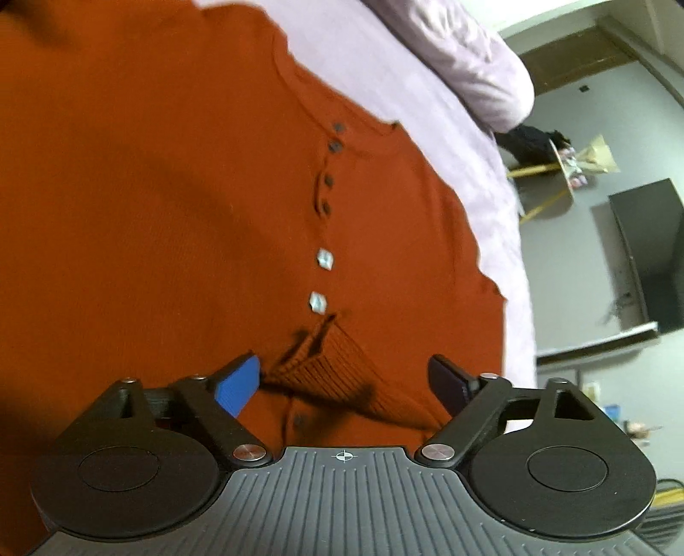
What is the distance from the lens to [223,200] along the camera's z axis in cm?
16.3

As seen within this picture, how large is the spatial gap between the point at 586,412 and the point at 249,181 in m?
0.197

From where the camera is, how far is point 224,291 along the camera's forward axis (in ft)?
0.502

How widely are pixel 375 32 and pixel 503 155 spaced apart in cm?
200.9

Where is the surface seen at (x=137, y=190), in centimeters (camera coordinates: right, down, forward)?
(-10.1, -4.6, 12.8)

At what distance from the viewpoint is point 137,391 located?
0.079m

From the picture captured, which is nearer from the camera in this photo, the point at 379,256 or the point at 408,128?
the point at 379,256

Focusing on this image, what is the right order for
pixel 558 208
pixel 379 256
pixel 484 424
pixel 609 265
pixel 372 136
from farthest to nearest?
pixel 558 208
pixel 609 265
pixel 372 136
pixel 379 256
pixel 484 424

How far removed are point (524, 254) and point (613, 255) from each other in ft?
2.228

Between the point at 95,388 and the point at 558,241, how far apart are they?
2397 mm

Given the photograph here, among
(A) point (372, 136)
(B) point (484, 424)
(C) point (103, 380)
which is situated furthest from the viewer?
(A) point (372, 136)

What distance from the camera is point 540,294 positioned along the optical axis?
1.842 m

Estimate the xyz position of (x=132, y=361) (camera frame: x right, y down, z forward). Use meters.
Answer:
(-0.088, 0.032, 0.110)

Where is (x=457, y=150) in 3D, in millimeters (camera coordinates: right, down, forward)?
(201, -238, 510)

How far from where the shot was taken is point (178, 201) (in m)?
0.144

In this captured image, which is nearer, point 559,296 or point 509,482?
point 509,482

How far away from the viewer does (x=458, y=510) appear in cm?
4.4

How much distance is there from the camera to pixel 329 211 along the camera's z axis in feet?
0.746

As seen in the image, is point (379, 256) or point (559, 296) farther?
point (559, 296)

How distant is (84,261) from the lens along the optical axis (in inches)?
4.09

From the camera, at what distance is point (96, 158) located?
0.113 metres

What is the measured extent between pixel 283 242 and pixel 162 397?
121 mm

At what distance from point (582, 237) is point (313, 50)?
2199 millimetres
